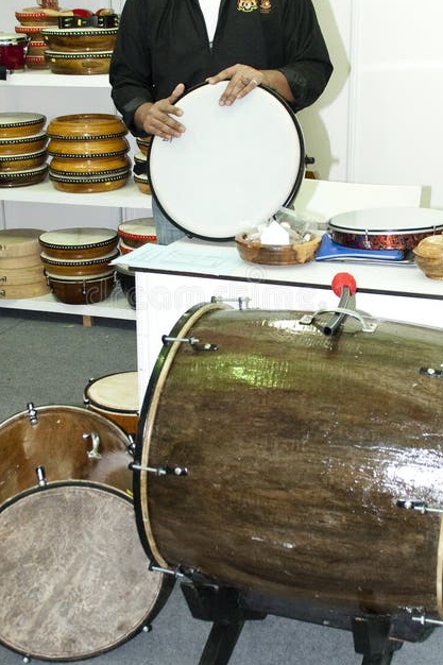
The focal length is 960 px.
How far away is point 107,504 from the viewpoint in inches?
78.3

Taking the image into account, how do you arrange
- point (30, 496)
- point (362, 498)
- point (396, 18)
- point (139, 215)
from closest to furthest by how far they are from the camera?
point (362, 498) < point (30, 496) < point (396, 18) < point (139, 215)

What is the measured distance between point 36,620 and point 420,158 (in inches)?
96.2

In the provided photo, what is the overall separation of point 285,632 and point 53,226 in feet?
8.81

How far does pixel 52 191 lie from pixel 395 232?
2148mm

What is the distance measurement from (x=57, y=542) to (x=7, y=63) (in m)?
2.41

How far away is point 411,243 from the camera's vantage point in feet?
7.02

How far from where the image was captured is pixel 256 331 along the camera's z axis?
1.75m

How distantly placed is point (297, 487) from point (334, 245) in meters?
0.76

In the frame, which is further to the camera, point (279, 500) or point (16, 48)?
point (16, 48)

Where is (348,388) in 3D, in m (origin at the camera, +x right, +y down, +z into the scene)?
(0.21, 0.09, 1.62)

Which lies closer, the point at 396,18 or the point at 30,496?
the point at 30,496

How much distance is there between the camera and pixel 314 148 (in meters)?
3.88

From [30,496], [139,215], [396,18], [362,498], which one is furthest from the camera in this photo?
[139,215]

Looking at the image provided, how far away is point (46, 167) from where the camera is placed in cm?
410

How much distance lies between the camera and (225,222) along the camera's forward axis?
2.31m

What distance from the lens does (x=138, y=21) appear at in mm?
2690

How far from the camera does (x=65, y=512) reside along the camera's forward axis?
1.98m

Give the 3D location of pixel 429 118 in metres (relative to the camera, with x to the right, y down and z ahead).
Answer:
(0.80, -0.83, 3.70)

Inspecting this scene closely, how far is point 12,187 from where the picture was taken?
4.02m

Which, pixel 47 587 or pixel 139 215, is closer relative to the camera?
pixel 47 587

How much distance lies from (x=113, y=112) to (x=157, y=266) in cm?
219

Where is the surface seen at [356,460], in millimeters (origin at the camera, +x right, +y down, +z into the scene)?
(218, 207, 1577)
